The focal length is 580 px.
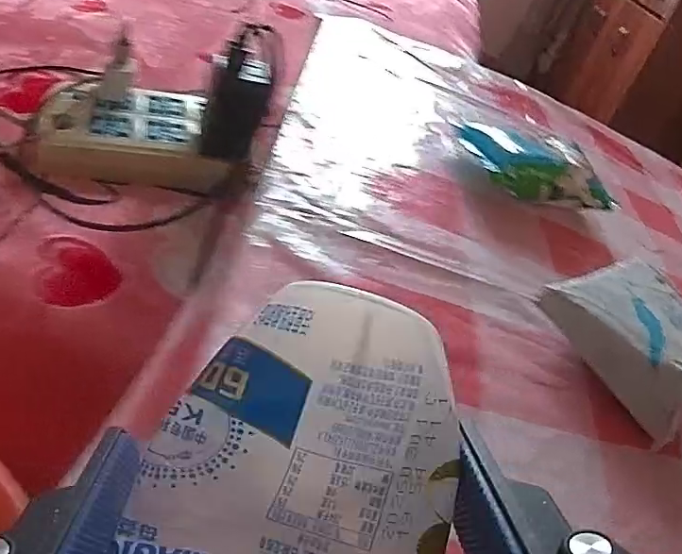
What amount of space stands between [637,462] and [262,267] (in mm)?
178

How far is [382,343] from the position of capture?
0.360ft

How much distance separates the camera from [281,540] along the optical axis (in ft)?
0.307

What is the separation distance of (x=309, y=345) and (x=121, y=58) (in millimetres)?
382

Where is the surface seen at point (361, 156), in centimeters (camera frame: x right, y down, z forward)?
(1.2, -6.7, 31.9)

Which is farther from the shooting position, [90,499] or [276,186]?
[276,186]

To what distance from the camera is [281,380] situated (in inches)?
4.18

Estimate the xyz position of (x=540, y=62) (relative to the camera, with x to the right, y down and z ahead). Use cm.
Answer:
(93.7, -98.5, 244.7)

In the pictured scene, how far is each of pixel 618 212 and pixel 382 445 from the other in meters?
0.367

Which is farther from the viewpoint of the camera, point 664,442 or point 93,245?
point 93,245

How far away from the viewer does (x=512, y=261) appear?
0.293 meters

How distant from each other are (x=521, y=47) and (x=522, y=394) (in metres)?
2.630

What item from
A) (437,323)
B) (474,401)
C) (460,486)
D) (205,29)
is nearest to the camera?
(460,486)

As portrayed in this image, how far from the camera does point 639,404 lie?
22.5 centimetres

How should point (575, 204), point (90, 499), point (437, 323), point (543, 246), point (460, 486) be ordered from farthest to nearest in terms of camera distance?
point (575, 204), point (543, 246), point (437, 323), point (460, 486), point (90, 499)

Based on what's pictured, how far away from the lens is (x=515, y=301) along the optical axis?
0.877 ft

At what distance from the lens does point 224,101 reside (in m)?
0.370

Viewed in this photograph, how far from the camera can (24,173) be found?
357 mm

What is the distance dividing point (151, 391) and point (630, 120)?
1755 millimetres

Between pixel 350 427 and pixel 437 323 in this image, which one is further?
pixel 437 323

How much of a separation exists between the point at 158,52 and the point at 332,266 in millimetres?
451

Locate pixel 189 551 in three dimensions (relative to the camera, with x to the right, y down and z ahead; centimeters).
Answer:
(-2.6, 4.8, 9.1)

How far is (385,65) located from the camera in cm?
44.6
